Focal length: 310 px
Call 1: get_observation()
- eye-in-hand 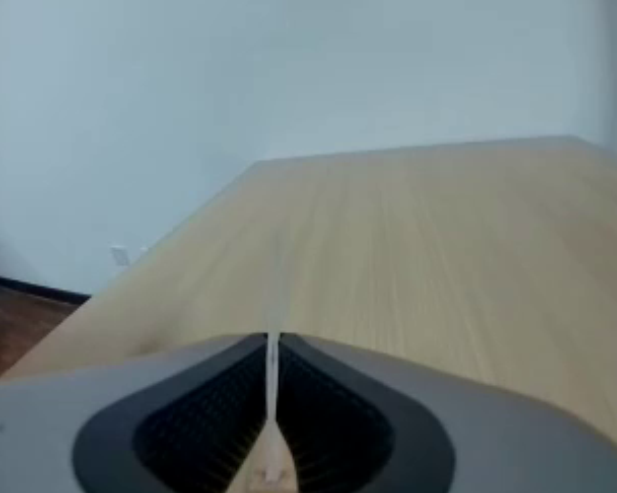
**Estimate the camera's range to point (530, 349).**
23.1cm

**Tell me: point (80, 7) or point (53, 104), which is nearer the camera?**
point (80, 7)

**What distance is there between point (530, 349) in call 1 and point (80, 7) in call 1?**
150.6cm

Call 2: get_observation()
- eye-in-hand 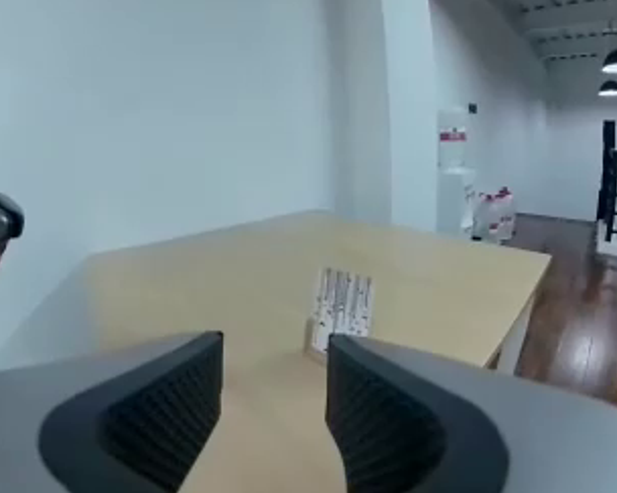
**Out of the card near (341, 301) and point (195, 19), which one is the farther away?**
point (195, 19)

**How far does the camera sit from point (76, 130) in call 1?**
101.7cm

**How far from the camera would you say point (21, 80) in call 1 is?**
91.1cm

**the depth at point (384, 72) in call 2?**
135.3cm

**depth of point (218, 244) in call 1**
46.7cm

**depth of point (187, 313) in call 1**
33.0cm

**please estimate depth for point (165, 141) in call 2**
97.3cm

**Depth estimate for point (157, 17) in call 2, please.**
81.0cm

